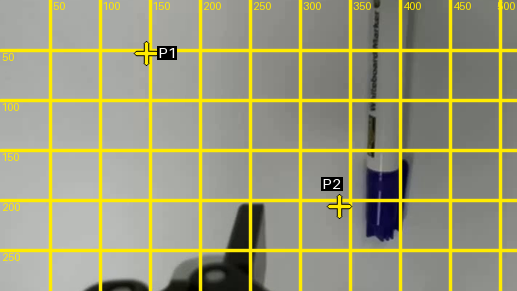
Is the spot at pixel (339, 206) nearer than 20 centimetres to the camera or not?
No.
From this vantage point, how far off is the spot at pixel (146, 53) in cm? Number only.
24.6
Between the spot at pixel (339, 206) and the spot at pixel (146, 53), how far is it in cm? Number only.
11.7
